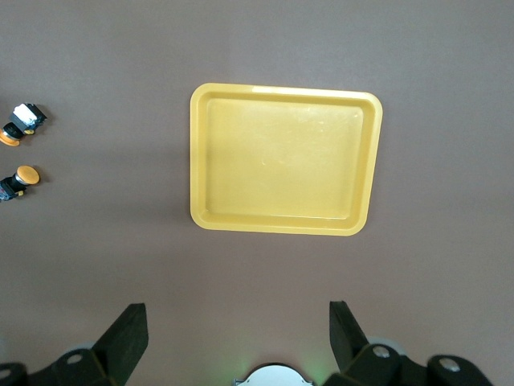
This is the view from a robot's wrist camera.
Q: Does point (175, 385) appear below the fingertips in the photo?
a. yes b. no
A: a.
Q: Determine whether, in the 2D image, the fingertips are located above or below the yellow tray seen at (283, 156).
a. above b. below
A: b.
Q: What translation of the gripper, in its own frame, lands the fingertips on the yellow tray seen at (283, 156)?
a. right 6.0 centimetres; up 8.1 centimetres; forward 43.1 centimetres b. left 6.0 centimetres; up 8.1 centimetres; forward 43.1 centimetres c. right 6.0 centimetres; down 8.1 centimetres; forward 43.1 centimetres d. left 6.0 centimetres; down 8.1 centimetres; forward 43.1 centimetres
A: a.
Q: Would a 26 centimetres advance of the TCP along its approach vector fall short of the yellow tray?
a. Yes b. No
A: a.
